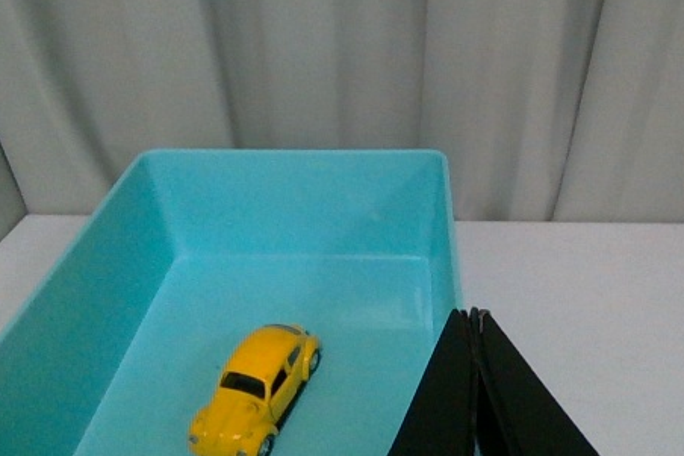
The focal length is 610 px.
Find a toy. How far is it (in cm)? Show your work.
Location: (233, 431)
Edges: (221, 376), (286, 412)
Span in the image = sqrt((286 - 221)^2 + (412 - 376)^2) = 74 px
Real span ≈ 4.6 cm
Depth = focal length * real span / span in the image = 610 * 4.6 / 74 = 37.9 cm
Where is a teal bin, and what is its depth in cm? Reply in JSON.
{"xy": [211, 244], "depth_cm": 52.2}
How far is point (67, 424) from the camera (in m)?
0.360
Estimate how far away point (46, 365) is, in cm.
34.5
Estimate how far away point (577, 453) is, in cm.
6.8
